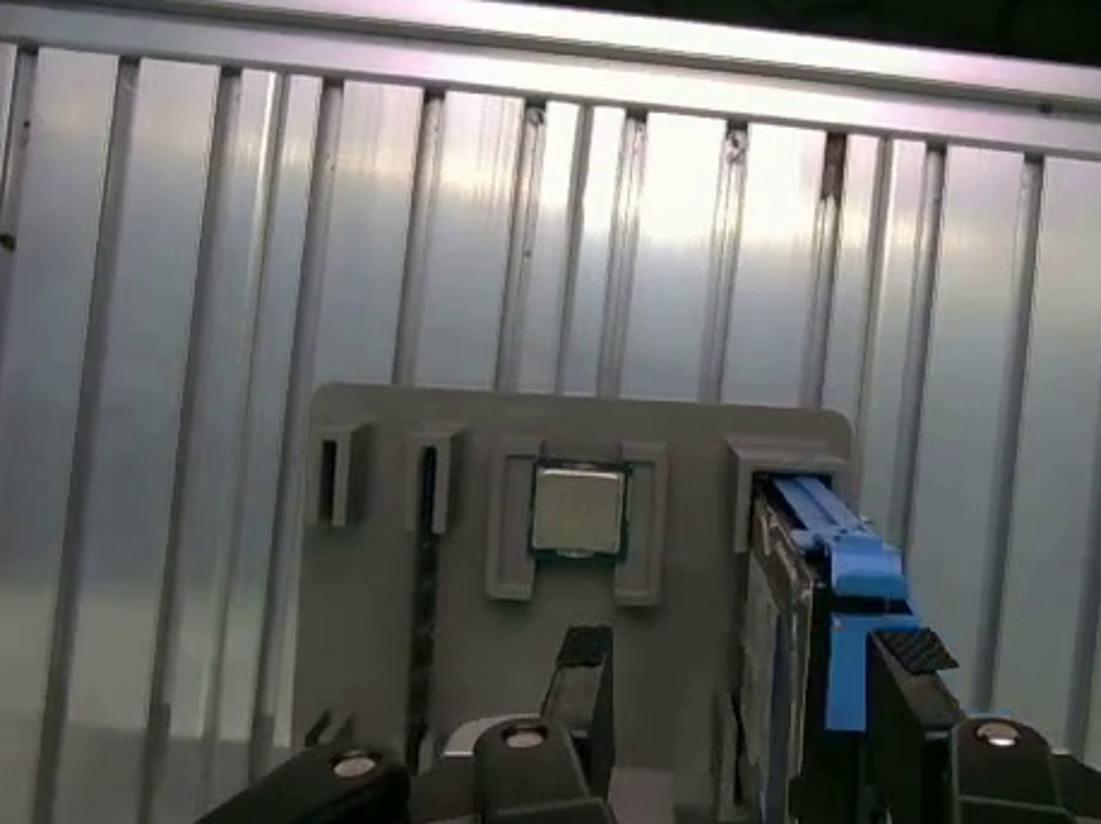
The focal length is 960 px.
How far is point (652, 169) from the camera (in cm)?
37.9
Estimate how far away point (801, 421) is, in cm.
37.0
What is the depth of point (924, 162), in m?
0.382
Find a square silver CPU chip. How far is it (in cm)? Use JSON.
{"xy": [580, 500], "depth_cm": 35.3}
